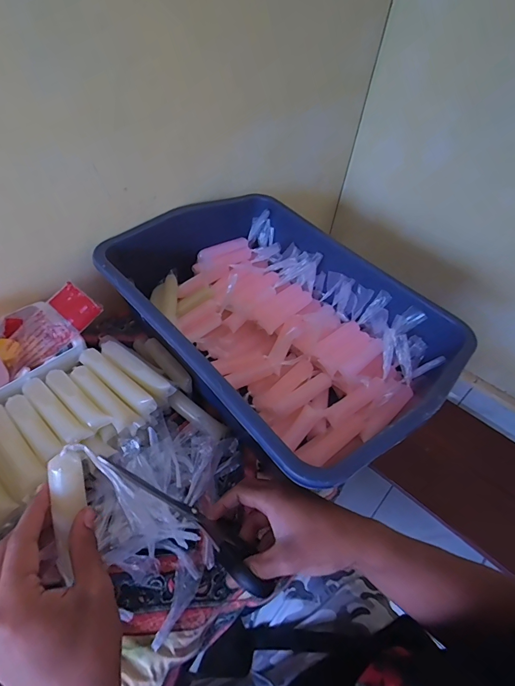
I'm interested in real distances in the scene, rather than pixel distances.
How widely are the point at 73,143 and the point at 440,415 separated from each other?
1048mm

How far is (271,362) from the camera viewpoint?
58.7 cm

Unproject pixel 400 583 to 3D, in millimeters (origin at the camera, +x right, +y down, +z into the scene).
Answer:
(133, 224, 354)

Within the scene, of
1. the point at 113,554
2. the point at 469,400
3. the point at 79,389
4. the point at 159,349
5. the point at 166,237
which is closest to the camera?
the point at 113,554

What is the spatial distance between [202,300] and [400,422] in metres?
0.361

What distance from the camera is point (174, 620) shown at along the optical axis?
1.279ft

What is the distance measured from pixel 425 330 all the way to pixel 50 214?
0.555m

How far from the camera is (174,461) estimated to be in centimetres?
48.1

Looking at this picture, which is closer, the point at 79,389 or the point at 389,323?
the point at 79,389

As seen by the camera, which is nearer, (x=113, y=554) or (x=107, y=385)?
(x=113, y=554)

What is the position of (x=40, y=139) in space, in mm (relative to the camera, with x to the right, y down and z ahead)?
(-256, -240, 448)

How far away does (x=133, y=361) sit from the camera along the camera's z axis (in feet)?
1.669

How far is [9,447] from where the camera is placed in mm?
415

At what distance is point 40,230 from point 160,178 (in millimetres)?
197

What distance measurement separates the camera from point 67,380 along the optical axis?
0.478m

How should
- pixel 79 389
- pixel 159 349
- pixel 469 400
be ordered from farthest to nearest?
pixel 469 400
pixel 159 349
pixel 79 389

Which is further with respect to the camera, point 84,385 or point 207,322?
point 207,322

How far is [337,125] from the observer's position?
95.5cm

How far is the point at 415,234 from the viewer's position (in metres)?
1.136

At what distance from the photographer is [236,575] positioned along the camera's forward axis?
34.4cm

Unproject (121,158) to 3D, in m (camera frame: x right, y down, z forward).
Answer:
(-0.191, -0.260, 0.536)

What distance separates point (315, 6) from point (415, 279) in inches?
27.25

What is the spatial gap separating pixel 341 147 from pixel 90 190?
0.718 meters
